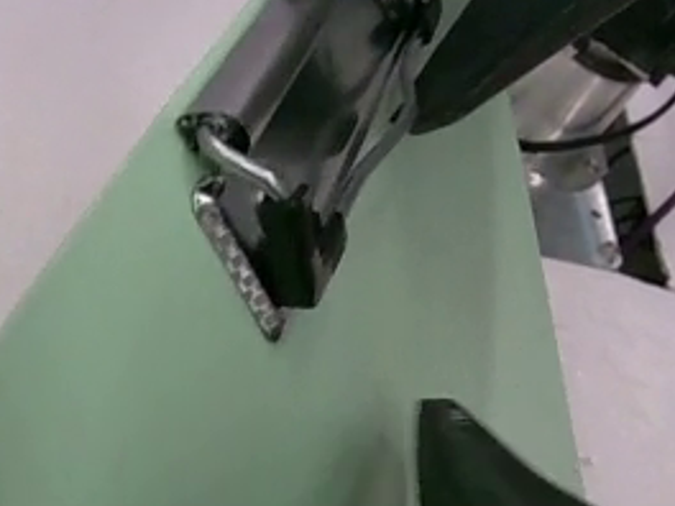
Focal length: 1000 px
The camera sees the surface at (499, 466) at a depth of 0.113 metres.
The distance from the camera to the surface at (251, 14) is 0.132 metres.
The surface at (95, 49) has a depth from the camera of 0.538 metres.
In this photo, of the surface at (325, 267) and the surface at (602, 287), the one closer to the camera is the surface at (325, 267).
